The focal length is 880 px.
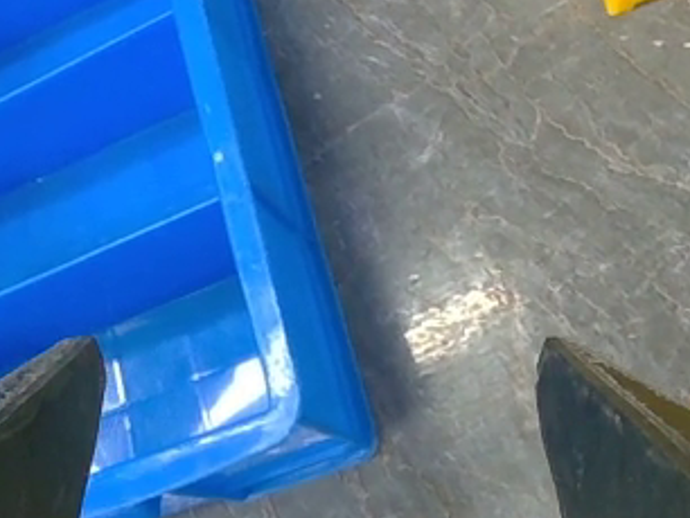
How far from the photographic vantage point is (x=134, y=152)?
0.386 metres

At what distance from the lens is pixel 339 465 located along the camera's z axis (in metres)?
0.309

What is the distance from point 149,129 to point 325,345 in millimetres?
144

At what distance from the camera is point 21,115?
0.353 meters

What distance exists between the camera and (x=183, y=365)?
344mm

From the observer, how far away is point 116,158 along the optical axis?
38.8 cm

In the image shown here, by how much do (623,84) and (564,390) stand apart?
219mm

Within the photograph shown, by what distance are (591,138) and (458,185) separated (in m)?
0.051

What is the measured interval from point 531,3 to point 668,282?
0.126m

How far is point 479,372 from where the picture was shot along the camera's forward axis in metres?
0.309

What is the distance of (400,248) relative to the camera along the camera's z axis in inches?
13.17

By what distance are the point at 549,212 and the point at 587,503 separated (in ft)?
0.674

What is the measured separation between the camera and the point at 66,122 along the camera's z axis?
0.367 m

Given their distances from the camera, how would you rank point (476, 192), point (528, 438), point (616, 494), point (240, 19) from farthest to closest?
1. point (240, 19)
2. point (476, 192)
3. point (528, 438)
4. point (616, 494)

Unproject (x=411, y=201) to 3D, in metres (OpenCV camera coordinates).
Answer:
(0.025, -0.022, 0.339)

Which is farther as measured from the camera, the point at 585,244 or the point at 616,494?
the point at 585,244

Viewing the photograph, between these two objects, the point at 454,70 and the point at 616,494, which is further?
the point at 454,70

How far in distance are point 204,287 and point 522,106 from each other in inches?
5.60

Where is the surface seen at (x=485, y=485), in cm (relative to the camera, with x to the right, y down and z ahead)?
(4.7, 7.6, 29.7)

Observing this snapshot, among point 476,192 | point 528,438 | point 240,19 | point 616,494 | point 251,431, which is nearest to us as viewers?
point 616,494

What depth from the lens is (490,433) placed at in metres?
0.301

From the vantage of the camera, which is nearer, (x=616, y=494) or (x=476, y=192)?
(x=616, y=494)

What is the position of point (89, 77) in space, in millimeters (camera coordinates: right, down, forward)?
(-101, -71, 343)
